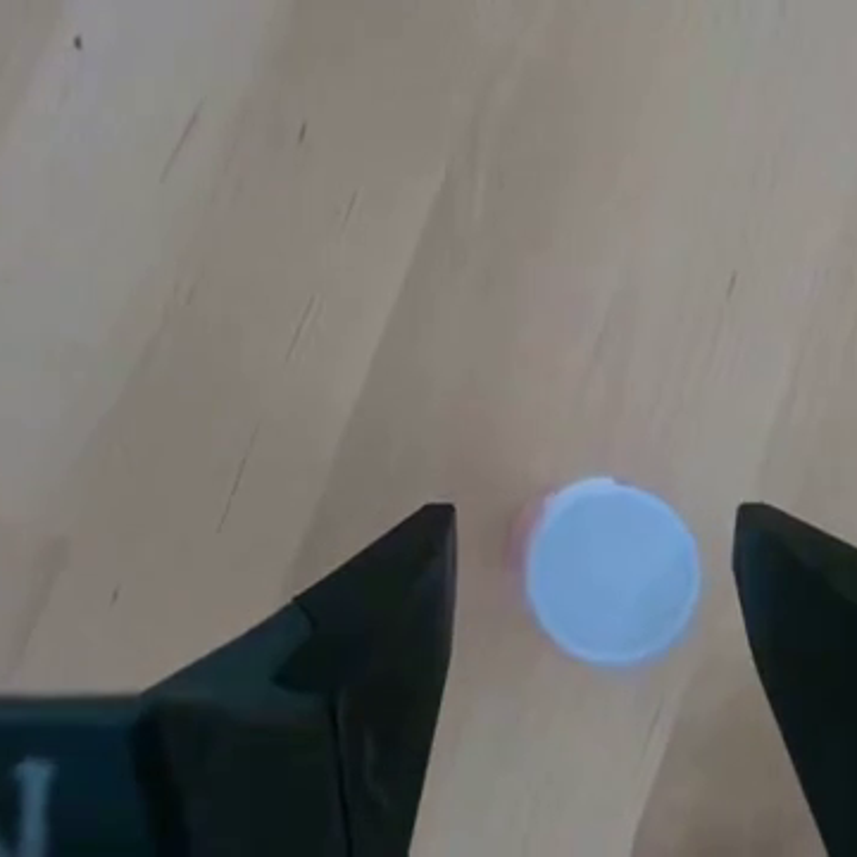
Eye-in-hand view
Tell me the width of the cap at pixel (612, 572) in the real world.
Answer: Roughly 2.8 centimetres.
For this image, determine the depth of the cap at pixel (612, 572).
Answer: Close to 11.7 centimetres.
